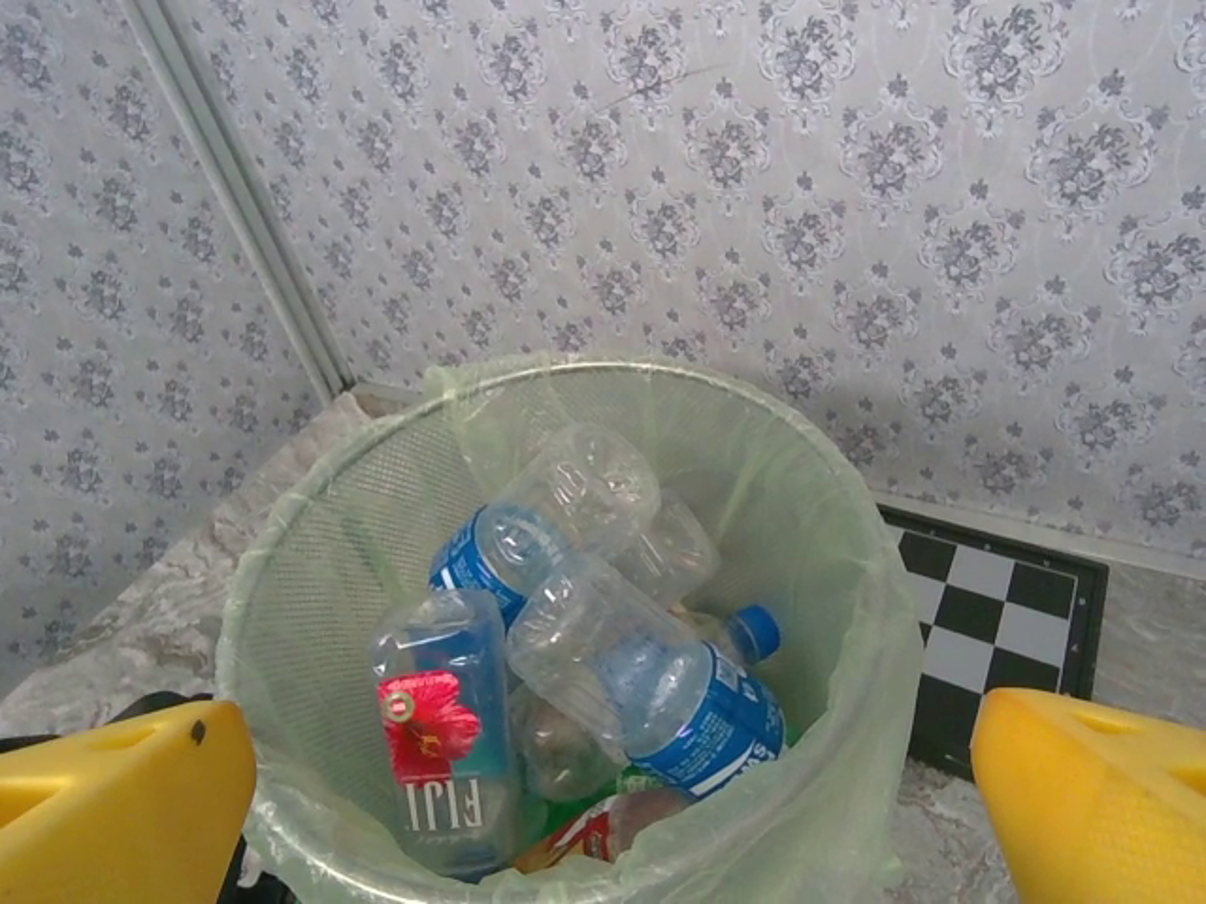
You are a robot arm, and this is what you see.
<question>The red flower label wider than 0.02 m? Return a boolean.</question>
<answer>True</answer>
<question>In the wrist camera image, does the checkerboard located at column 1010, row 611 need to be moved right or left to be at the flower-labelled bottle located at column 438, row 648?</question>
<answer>Left</answer>
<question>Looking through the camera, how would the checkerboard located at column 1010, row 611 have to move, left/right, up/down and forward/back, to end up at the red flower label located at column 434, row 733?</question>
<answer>Left 0.355 m, then down 0.008 m, then back 0.199 m</answer>
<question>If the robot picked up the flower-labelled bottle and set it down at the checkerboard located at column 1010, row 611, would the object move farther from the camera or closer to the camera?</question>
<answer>Farther</answer>
